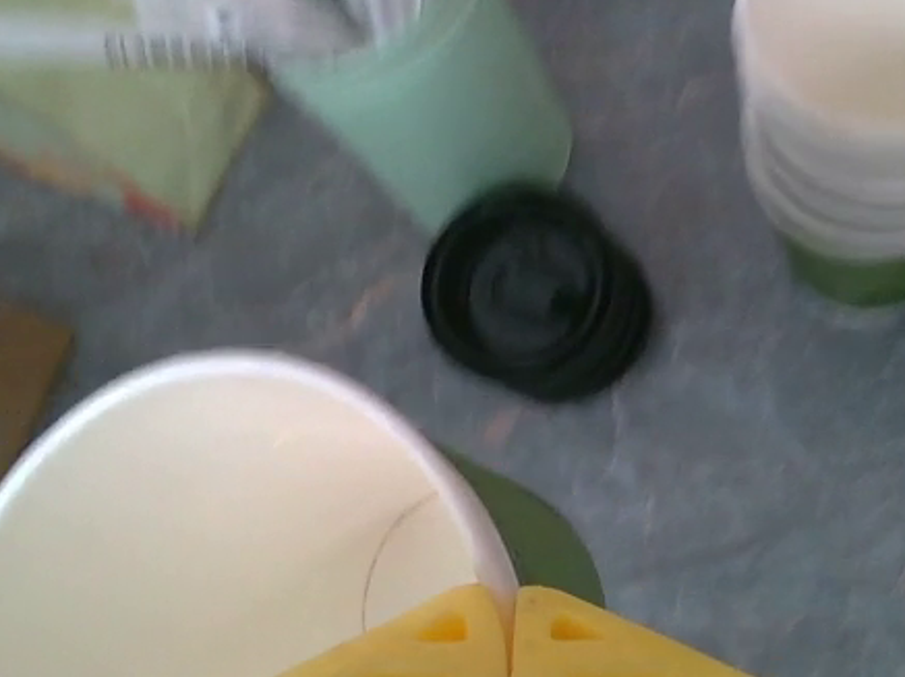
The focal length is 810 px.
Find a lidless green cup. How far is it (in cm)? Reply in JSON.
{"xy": [452, 112], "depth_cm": 35.4}
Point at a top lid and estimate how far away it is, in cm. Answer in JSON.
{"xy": [535, 299], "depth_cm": 37.0}
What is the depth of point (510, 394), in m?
0.41
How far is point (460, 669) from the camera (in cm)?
7.1
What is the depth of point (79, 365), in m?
0.52
